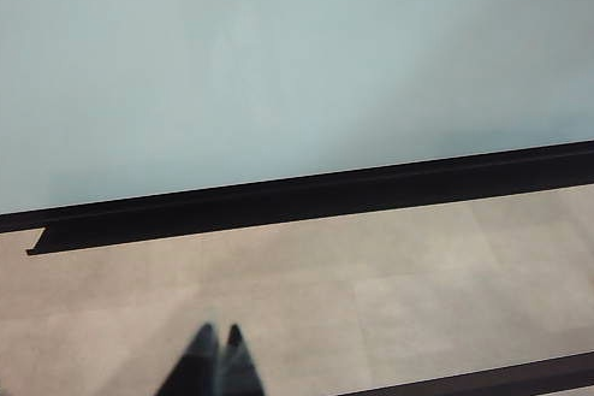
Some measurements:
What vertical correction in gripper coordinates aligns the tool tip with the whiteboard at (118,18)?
Down 6.2cm
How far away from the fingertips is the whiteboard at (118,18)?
Approximately 40.2cm
